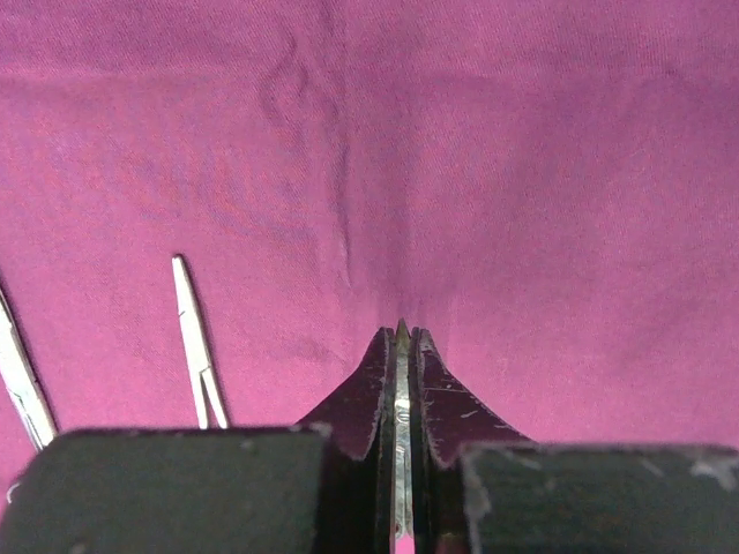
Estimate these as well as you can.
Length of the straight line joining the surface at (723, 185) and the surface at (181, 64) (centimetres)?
About 15.6 centimetres apart.

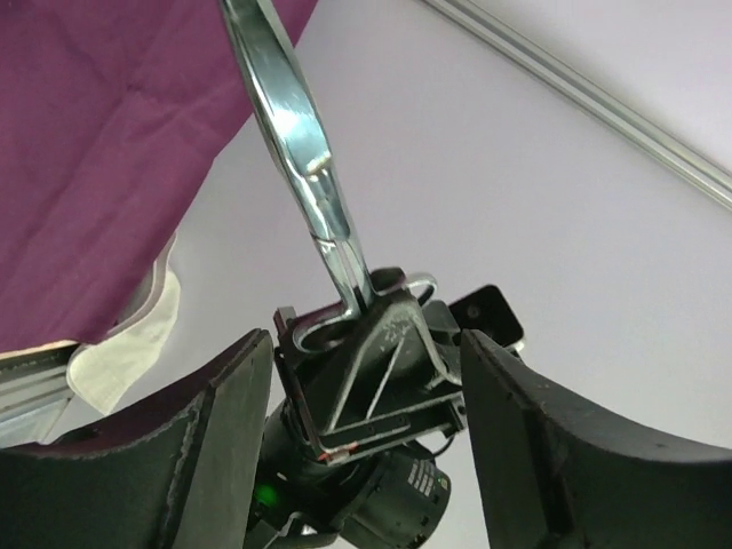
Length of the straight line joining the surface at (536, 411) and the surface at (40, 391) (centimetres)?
About 71.7 centimetres apart.

